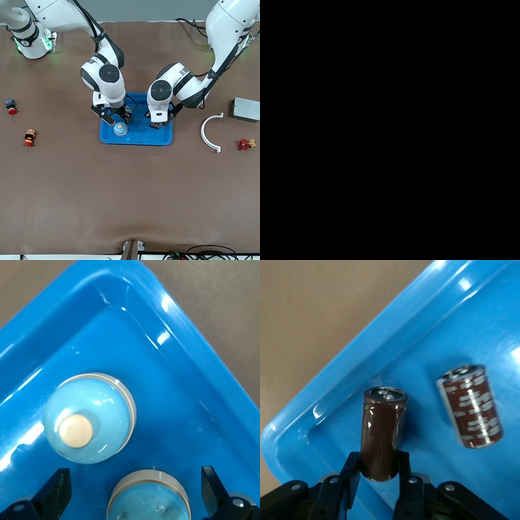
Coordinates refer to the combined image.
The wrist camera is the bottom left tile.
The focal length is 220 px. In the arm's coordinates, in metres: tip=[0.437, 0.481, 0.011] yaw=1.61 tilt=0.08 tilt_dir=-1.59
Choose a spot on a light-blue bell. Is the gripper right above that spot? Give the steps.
Light-blue bell: at (148, 504)
Spot straight below the gripper: (137, 463)
Error right in the picture ≈ 0.010 m
Error up in the picture ≈ -0.014 m
Picture right, in the arm's axes = (cos(yaw), sin(yaw)) = (cos(1.61), sin(1.61)) = (-0.039, 0.999)
Picture up, in the arm's axes = (-sin(yaw), cos(yaw)) = (-0.999, -0.039)
Move = error right × picture right + error up × picture up = 0.010 × (-0.039, 0.999) + (-0.014) × (-0.999, -0.039) = (0.014, 0.011) m
Target = tip + move = (0.437, 0.481) + (0.014, 0.011) = (0.451, 0.492) m
Distance to move = √(0.014² + 0.011²) = 0.018 m
Lined up (within 0.02 m)? 0.018 < 0.02, so yes
